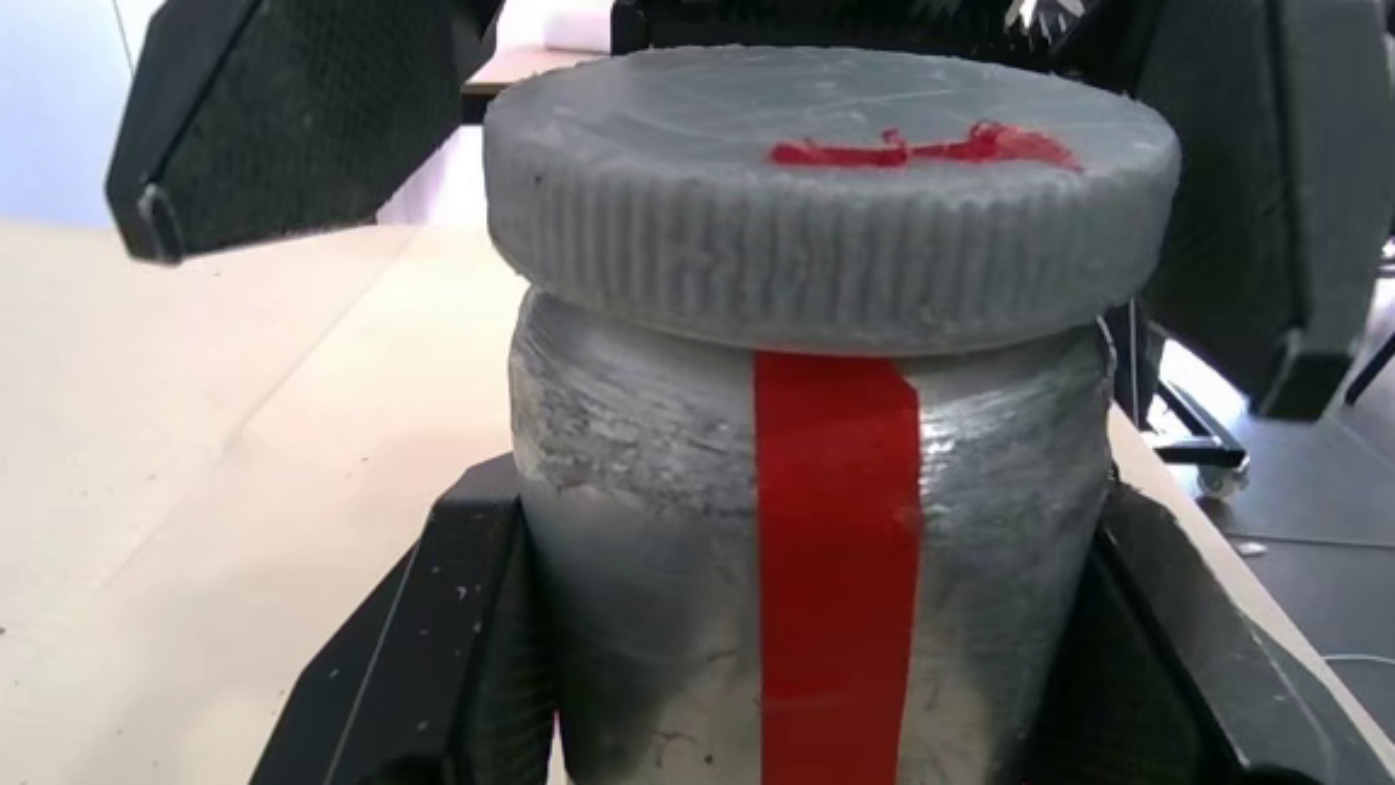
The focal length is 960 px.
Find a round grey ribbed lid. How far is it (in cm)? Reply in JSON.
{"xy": [645, 197], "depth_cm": 5.5}
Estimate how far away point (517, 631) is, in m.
0.071
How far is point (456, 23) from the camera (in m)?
0.100
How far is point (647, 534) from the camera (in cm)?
6.3
